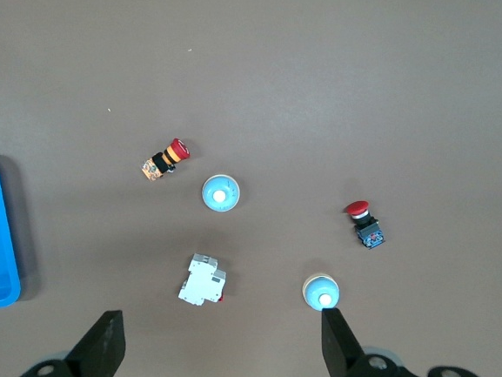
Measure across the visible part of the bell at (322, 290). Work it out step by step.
Real size: about 6.2 cm
Edges: (303, 296), (337, 287)
Size in the image = sqrt((337 - 303)^2 + (296 - 287)^2) = 35 px
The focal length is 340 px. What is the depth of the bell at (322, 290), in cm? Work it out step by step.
Depth = focal length * real size / size in the image = 340 * 6.2 / 35 = 60.2 cm
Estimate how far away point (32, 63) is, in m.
0.549
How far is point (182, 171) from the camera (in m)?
0.579
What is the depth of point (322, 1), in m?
0.537
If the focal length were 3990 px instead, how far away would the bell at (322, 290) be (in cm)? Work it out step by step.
Depth = focal length * real size / size in the image = 3990 * 6.2 / 35 = 706.8 cm
